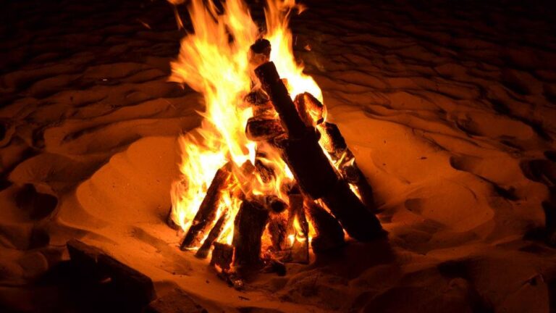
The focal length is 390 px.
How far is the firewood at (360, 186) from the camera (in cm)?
296.5
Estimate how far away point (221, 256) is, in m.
2.46
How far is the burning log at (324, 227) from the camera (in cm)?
255.1
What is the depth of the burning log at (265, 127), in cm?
257.8
